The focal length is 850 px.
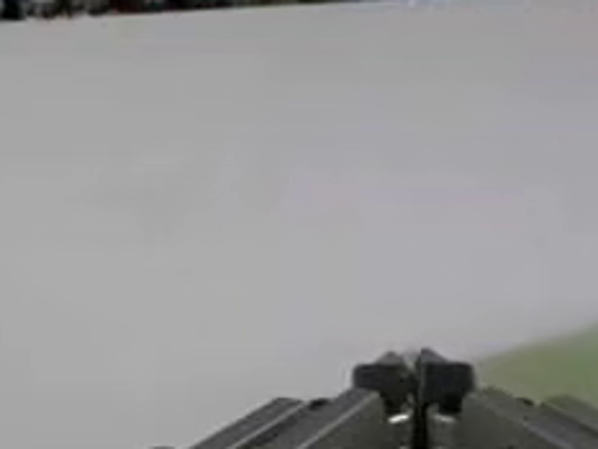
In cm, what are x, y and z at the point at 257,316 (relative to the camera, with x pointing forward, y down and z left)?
(30.9, 3.3, 1.4)

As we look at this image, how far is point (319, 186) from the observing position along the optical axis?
38.1 cm

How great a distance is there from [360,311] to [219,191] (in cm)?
9.6

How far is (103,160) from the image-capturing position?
1.291ft

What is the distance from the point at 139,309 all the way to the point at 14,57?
23.1 centimetres

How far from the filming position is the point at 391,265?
13.18 inches

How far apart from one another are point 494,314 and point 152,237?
0.453 feet

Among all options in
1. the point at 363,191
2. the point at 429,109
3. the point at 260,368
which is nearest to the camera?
the point at 260,368

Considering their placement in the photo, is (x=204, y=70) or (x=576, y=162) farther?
(x=204, y=70)

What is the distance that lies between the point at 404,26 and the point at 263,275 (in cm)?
26.7

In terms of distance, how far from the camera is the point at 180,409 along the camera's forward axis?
27.4cm

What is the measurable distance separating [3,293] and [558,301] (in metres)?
0.206

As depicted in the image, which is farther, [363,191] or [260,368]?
[363,191]

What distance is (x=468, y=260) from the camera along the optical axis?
339 millimetres

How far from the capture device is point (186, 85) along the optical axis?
45.7 cm

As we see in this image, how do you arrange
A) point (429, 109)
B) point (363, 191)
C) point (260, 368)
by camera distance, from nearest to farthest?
point (260, 368) < point (363, 191) < point (429, 109)

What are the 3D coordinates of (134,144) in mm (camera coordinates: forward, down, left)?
(405, -38, 77)

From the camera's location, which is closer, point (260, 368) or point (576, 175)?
point (260, 368)

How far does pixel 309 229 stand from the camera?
0.353 meters

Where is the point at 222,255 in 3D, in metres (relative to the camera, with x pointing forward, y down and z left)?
(0.339, 0.012, 0.030)

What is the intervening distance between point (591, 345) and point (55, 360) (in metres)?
0.185

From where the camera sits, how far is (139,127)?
419 mm

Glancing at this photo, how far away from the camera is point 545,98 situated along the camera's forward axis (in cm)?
46.2
